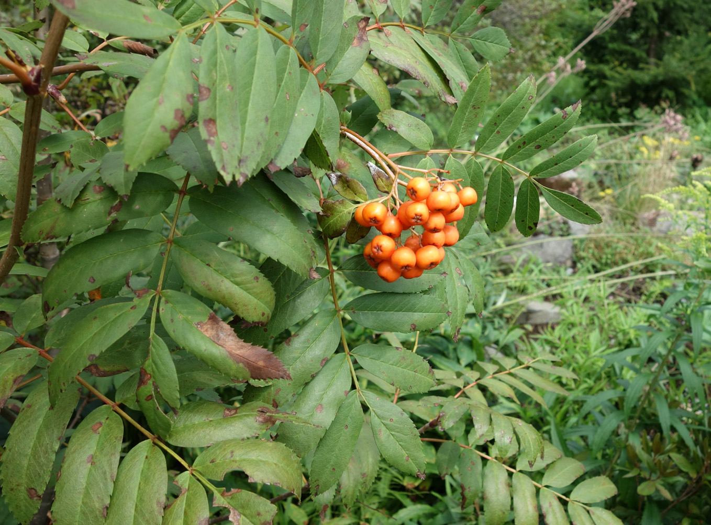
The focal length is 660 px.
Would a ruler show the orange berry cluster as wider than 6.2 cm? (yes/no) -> no
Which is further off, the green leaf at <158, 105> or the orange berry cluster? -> the orange berry cluster
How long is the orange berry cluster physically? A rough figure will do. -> 6 cm
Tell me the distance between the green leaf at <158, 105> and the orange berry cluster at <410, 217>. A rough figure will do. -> 13 cm
